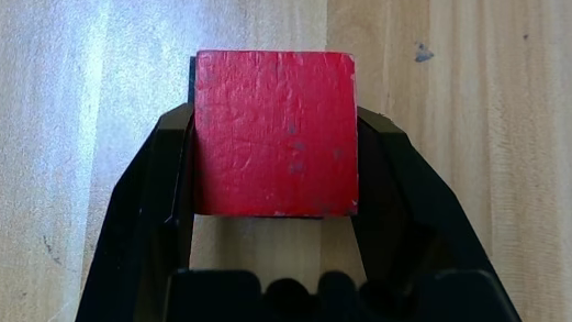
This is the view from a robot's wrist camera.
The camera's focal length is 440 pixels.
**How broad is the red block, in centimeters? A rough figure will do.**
4 cm

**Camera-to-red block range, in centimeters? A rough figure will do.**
11 cm

